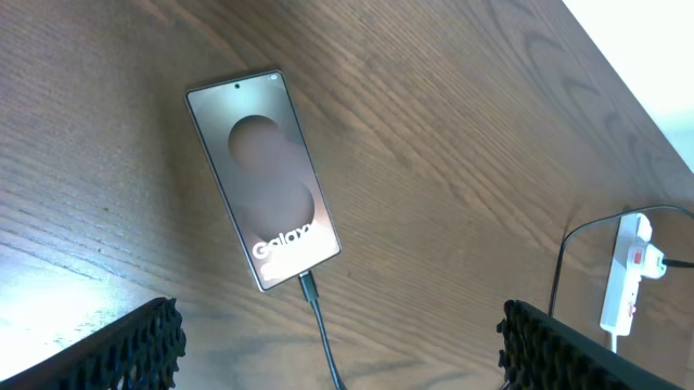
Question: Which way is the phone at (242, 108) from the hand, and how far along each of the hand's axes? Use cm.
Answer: left by 8.1, up by 1.4 and forward by 19.7

